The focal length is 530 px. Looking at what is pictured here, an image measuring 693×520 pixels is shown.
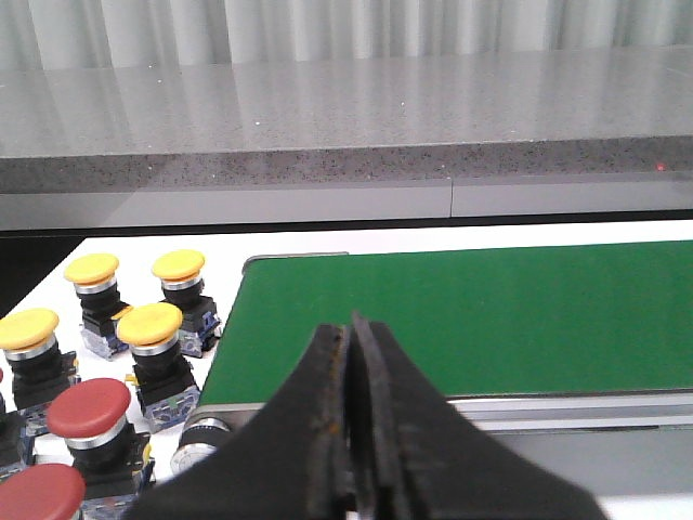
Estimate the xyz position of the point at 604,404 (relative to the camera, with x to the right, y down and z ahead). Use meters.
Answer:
(0.126, 0.082, 0.262)

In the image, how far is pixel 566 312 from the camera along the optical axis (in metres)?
0.321

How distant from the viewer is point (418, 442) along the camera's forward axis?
6.7cm

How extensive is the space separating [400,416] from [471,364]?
0.221m

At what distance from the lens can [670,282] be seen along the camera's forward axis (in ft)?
1.131

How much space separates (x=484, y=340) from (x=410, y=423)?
24.1cm

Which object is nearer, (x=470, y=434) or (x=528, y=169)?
(x=470, y=434)

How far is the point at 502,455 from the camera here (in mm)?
65

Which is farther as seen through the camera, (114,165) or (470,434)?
(114,165)

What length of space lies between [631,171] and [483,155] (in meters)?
0.155

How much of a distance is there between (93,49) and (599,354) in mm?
1034

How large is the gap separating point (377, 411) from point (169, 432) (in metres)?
0.310

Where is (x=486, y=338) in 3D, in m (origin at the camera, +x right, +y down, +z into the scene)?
(0.079, 0.058, 0.302)

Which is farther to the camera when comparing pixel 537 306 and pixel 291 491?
pixel 537 306

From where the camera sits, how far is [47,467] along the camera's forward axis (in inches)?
8.73

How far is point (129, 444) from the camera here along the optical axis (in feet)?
0.919

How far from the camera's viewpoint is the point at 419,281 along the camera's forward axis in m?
0.361

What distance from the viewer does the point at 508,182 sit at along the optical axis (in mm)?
572

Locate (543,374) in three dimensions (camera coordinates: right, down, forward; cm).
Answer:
(10.0, 7.1, 27.4)

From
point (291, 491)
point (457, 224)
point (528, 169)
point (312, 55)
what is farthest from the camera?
point (312, 55)

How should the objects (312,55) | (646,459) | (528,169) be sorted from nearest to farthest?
(646,459), (528,169), (312,55)

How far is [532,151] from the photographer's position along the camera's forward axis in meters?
0.547

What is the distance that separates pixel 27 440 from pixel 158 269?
129 mm
